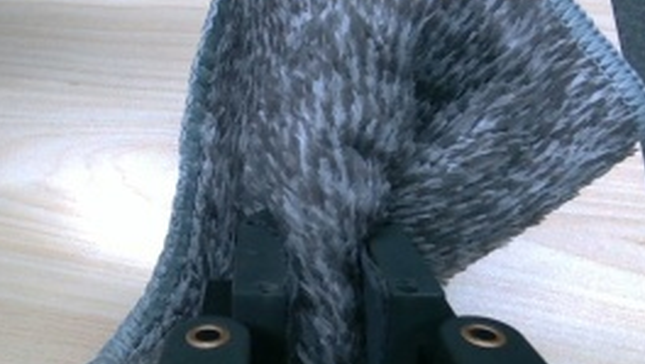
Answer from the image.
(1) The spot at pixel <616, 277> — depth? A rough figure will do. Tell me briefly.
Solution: It's 196 mm away.
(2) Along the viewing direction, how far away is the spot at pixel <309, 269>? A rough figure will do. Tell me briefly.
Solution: 85 mm or so.
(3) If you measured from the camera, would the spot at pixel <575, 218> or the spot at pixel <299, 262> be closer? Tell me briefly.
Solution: The spot at pixel <299, 262>, by the look of it.
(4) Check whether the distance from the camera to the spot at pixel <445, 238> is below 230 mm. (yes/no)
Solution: yes
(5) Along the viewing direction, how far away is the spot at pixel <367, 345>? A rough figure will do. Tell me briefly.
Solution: About 83 mm.
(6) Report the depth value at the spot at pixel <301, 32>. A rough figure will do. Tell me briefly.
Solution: About 93 mm.
